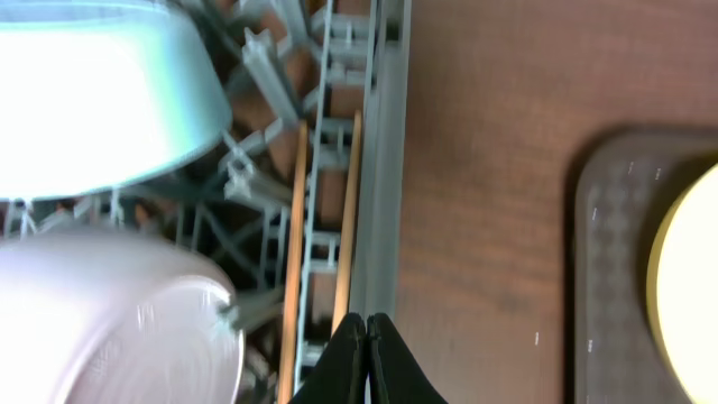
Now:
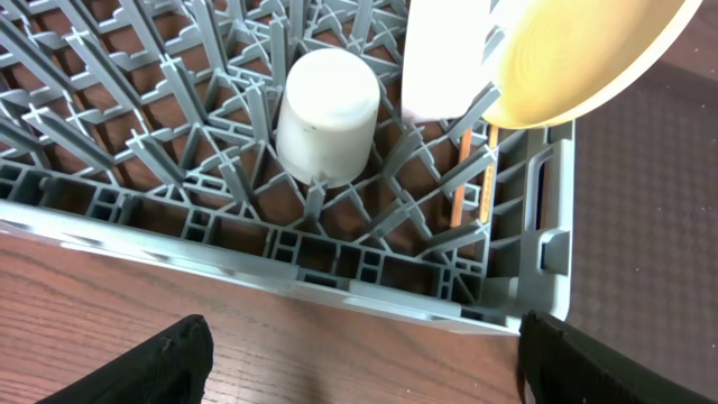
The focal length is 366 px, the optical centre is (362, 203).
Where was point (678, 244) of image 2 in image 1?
out of view
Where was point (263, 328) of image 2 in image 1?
out of view
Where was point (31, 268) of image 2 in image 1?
out of view
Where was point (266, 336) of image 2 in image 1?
out of view
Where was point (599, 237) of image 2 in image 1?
out of view
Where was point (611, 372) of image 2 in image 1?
on the gripper
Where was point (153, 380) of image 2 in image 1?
on the gripper
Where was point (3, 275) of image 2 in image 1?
out of view
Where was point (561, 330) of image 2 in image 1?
on the gripper
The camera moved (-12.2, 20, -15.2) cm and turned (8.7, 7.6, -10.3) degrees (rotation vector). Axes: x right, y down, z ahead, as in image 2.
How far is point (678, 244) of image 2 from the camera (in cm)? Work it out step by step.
Match in image 1: out of view, so can't triangulate
Depth by eye ≈ 35.6 cm
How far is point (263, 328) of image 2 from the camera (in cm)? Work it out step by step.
Match in image 1: out of view, so can't triangulate
Depth by eye ≈ 27.4 cm
